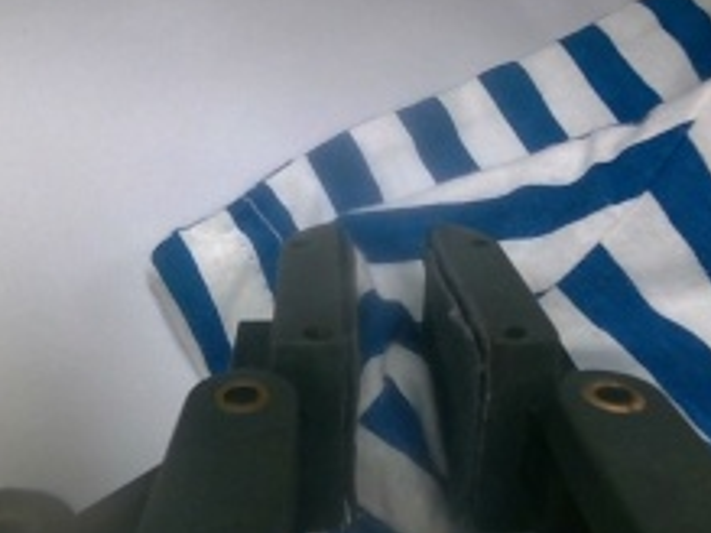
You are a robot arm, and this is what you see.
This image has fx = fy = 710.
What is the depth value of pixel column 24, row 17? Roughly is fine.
15 centimetres
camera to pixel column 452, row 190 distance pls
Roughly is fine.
12 centimetres
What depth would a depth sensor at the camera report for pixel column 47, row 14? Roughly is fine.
15 centimetres
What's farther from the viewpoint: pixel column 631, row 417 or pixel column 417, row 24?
pixel column 417, row 24
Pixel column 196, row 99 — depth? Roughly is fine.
14 centimetres
